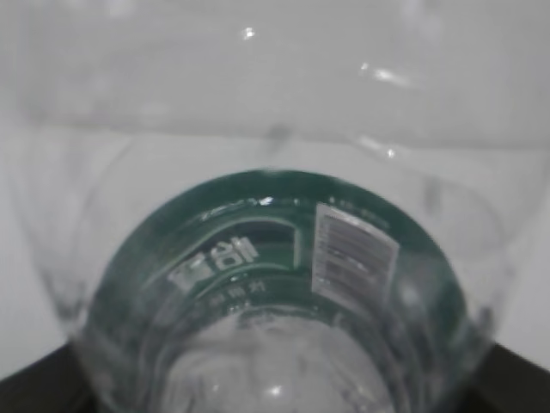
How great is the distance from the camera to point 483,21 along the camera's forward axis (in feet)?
1.203

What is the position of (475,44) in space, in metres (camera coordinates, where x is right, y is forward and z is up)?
(0.175, 0.375, 0.129)

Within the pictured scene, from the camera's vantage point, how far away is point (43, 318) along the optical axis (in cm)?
23.2

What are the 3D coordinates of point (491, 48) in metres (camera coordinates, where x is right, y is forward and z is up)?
(0.189, 0.375, 0.126)

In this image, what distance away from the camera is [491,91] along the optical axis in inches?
15.30

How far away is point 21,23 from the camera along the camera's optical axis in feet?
1.158

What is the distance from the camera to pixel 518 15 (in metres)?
0.363

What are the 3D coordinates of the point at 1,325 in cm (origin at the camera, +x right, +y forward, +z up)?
(-14.8, 22.7, -7.2)

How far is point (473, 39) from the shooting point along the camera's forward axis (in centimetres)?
37.3

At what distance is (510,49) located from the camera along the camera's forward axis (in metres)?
0.376

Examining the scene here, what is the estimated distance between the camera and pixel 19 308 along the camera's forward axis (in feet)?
0.778

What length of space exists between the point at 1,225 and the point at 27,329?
0.099 meters

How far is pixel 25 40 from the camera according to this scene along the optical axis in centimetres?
35.3

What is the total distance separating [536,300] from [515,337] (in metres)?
0.037
